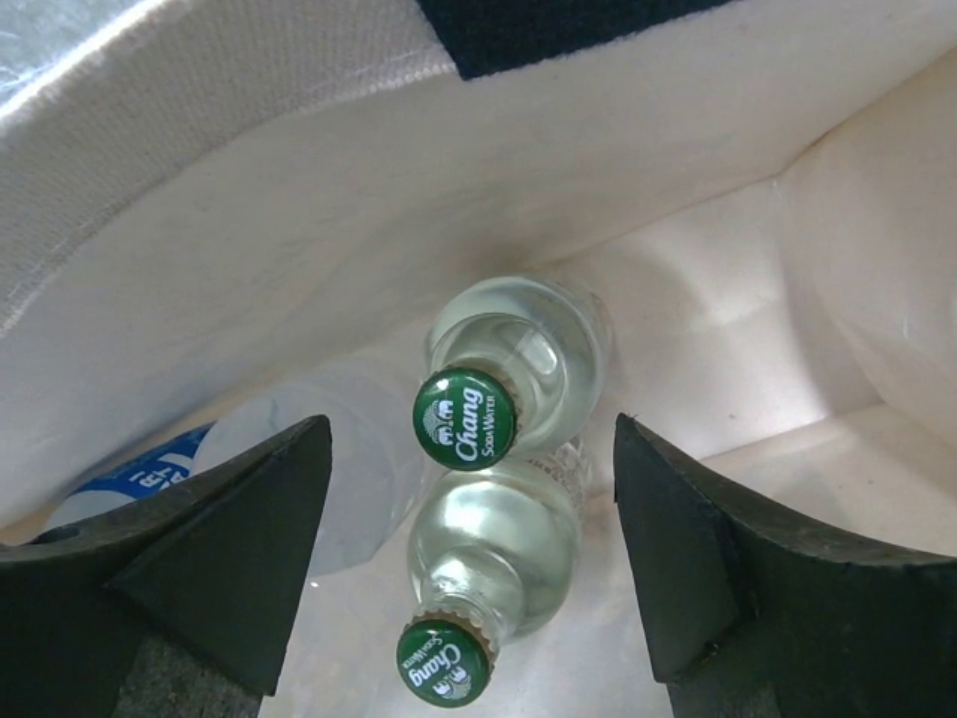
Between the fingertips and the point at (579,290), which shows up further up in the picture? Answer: The point at (579,290)
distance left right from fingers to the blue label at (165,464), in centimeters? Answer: Left: 10.6 centimeters
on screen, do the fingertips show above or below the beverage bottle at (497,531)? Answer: Above
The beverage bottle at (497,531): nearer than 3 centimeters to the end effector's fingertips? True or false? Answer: False
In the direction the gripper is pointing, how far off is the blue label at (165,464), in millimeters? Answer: 17 millimeters
